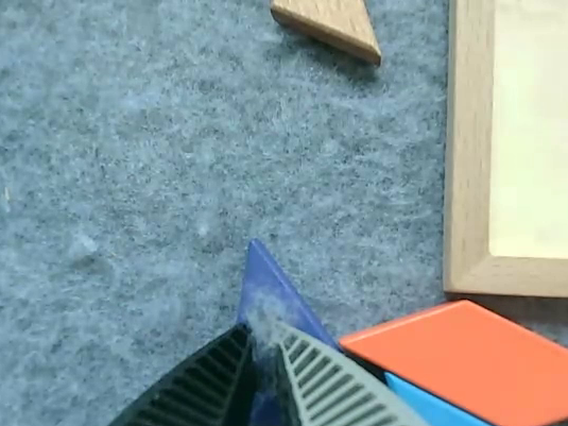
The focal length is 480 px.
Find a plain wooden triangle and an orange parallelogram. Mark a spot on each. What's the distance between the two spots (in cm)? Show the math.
Plain wooden triangle: at (337, 21), depth ≈ 12.6 cm
Orange parallelogram: at (523, 382), depth ≈ 11.8 cm
Gap in the image plane ≈ 10.2 cm
Depth gap = 12.6 − 11.8 = 0.8 cm
Total distance = √(gap in the image plane² + depth gap²) = √(10.2² + 0.8²) = 10.2 cm
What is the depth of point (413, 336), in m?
0.120
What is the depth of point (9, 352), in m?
0.136
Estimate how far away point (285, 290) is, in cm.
12.5
